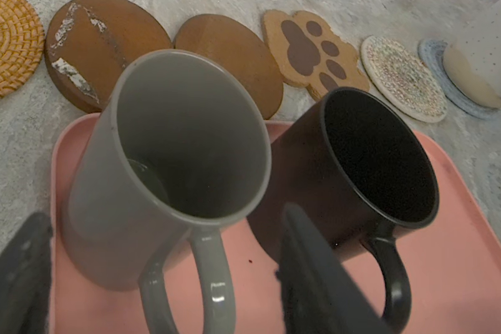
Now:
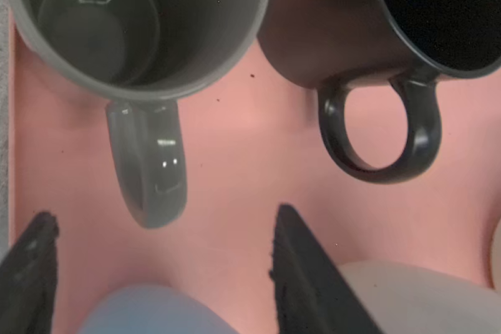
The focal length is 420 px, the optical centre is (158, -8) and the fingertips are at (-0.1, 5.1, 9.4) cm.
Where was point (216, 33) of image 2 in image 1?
[238, 194]
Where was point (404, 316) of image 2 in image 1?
out of view
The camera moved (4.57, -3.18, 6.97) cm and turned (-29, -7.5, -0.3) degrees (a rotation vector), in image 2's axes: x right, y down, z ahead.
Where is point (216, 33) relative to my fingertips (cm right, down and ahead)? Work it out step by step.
Match in image 1: (238, 194)
Lens distortion: small
With the camera's turn undone = (238, 194) rotated by (29, 7.5, 0.3) degrees = (286, -30)
Parallax in x = 286 − 216 = 70 px
Pixels from centre = 286 − 158 = 128 px
Depth = (focal length × move right − pixels from centre × move ahead) / parallax = (420 × 4.57 − 128 × 6.97) / 70 = (1919.4 − 892.16) / 70 = 1027.24 / 70 = 14.7 cm
Right of the camera = (x − centre x) × depth / focal length = (216 − 158) × 14.7 / 420 = 2.0 cm
Down from the camera = (y − centre y) × depth / focal length = (33 − (-8)) × 14.7 / 420 = 1.4 cm
Offset = (right, down, depth) − fingertips = (2.0, 1.4, 14.7) − (-0.1, 5.1, 9.4) = (2.1, -3.7, 5.3) cm
Between the fingers? no
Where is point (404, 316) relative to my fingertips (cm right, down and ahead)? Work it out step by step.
Match in image 1: out of view, so can't triangulate
Depth ≈ 16.2 cm
Right of the camera ≈ 9.5 cm
Down from the camera ≈ 11.7 cm
Offset = (right, down, depth) − fingertips = (9.5, 11.7, 16.2) − (-0.1, 5.1, 9.4) = (9.6, 6.6, 6.8) cm
Between the fingers? no
